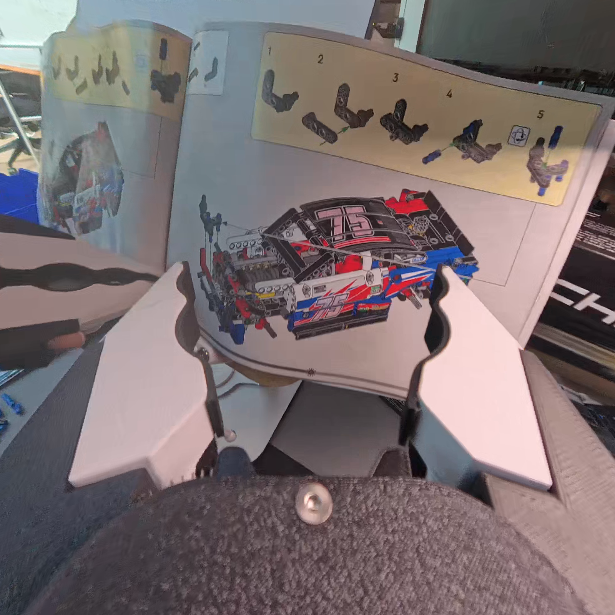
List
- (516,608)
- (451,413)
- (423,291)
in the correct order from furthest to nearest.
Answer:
(423,291) → (451,413) → (516,608)

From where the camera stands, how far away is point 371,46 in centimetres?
14.1

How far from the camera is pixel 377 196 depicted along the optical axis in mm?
161

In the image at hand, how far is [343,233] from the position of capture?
0.556 ft

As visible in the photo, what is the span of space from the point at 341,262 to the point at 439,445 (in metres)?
0.120

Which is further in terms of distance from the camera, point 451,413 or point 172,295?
point 172,295

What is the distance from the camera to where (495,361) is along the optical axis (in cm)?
8.0

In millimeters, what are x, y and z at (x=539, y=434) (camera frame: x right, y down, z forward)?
(48, 26, 64)

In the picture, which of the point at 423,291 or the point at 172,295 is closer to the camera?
the point at 172,295

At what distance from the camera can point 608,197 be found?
98.6 cm

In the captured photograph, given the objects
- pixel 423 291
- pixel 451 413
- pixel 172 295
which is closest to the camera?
pixel 451 413

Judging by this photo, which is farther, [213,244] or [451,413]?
[213,244]

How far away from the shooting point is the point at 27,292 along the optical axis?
0.177 meters

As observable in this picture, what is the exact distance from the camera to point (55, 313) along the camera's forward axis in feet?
0.592

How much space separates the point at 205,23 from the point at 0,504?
0.738ft

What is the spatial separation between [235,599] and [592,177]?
215 millimetres

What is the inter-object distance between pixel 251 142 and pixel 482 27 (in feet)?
11.519

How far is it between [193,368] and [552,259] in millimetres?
189

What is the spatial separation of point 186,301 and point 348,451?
11.79 inches

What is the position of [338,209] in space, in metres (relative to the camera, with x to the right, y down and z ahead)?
(0.017, -0.054, 0.165)

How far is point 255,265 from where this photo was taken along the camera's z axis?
0.606 ft

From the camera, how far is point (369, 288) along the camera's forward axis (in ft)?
0.589

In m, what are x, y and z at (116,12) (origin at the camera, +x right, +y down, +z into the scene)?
(-0.153, -0.238, 0.236)
